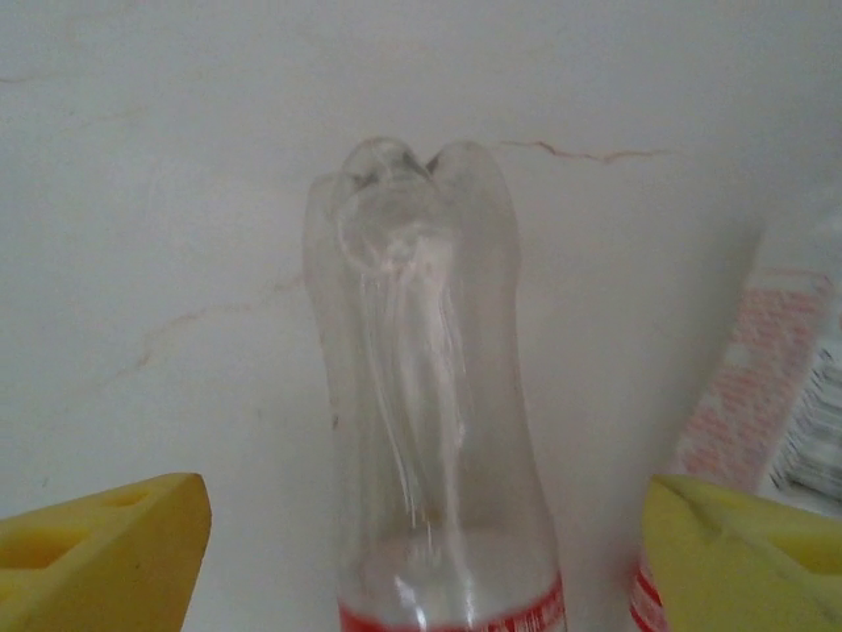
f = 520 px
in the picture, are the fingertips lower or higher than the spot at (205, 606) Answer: higher
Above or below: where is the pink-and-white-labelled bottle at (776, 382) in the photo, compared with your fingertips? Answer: above
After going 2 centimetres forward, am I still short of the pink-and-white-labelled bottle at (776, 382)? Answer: yes
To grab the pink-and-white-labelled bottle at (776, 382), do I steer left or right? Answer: right
